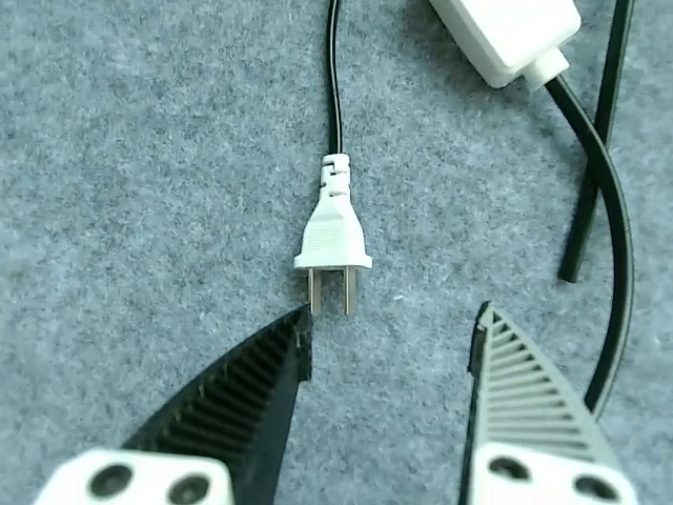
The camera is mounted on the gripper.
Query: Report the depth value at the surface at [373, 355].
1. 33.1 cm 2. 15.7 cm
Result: 2
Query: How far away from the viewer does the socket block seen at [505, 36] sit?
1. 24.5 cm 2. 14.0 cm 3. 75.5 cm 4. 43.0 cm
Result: 2
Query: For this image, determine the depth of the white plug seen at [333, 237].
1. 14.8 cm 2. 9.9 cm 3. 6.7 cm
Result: 1
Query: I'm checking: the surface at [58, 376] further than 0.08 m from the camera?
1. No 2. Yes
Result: 2
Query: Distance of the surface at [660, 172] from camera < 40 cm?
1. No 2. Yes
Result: 2
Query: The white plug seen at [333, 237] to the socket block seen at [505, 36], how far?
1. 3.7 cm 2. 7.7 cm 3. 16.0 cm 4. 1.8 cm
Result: 2
